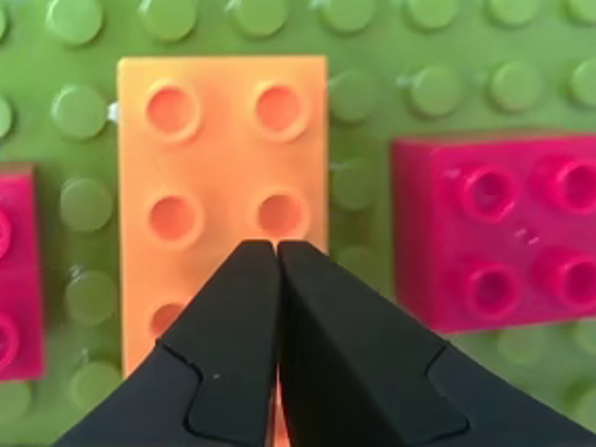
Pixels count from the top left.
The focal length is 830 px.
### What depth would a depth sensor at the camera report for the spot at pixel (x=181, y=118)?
4.9 inches

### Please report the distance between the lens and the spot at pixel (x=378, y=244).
6.3 inches

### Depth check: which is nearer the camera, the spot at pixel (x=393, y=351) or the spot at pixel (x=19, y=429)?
the spot at pixel (x=393, y=351)

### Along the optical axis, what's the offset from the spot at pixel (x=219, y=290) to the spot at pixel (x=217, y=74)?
1.4 inches

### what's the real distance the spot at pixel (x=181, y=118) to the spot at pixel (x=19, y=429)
2.6 inches

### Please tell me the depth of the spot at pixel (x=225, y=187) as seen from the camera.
5.0 inches

